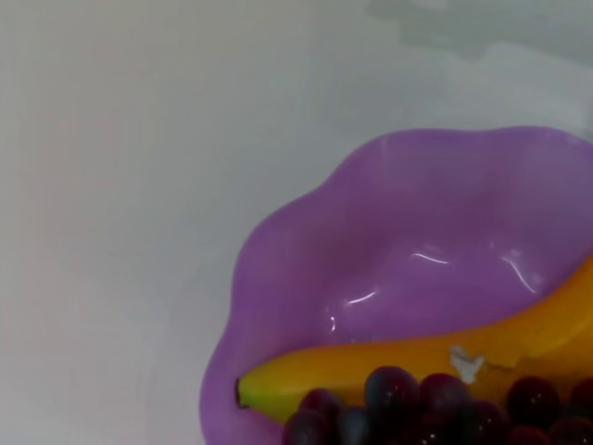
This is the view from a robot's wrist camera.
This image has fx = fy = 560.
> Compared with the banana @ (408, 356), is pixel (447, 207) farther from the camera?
Yes.
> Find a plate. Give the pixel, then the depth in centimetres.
(417, 203), 29 cm
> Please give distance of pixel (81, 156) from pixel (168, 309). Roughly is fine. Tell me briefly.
They're about 12 cm apart.
